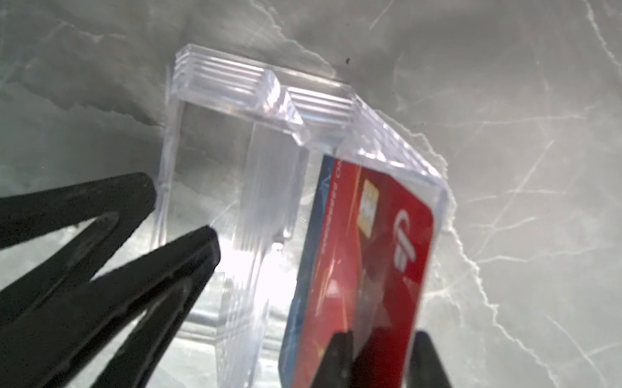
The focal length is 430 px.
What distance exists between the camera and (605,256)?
15.9 cm

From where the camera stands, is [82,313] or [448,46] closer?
[82,313]

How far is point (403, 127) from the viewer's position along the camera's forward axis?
0.486 feet

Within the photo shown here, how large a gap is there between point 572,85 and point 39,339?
0.157 metres

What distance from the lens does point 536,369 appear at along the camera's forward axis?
18.1 cm

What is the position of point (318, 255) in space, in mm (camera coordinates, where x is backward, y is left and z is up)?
(-144, -4, -17)

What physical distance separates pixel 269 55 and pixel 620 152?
0.129 m

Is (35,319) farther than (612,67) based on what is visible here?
No

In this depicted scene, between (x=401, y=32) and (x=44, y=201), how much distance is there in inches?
4.30

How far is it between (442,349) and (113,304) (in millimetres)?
128

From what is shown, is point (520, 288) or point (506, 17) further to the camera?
point (520, 288)

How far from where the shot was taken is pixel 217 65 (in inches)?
5.78

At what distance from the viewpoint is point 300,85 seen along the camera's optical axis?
0.146 m

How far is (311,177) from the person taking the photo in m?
0.157

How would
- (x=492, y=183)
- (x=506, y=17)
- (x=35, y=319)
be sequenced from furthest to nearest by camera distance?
1. (x=492, y=183)
2. (x=506, y=17)
3. (x=35, y=319)

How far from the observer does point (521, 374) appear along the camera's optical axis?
183mm

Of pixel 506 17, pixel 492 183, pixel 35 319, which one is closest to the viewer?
pixel 35 319

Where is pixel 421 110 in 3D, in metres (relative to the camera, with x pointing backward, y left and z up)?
(-0.145, -0.039, 0.028)

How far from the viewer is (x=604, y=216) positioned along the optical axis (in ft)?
0.502

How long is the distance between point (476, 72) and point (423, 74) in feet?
0.060

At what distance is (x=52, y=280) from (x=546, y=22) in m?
0.164

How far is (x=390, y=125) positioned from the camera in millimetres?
148

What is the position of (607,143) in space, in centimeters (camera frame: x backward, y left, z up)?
(-14.2, -10.7, 1.6)
